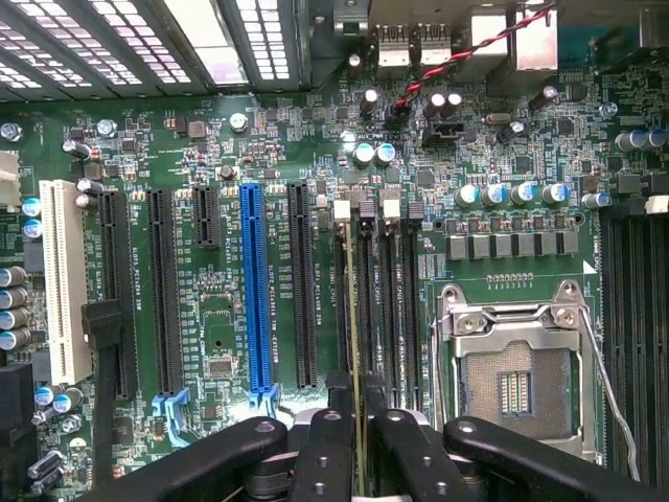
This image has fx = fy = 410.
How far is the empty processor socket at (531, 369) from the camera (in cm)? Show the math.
True span ≈ 6.7 cm
Endpoints: (453, 371), (593, 368)
Span in pixels = √((593 - 453)² + (371 - 368)²) = 140 px
Depth = focal length · true span / span in pixels = 410 · 6.7 / 140 = 19.6 cm
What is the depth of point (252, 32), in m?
0.14
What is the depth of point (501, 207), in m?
0.19
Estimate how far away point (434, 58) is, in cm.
17.3
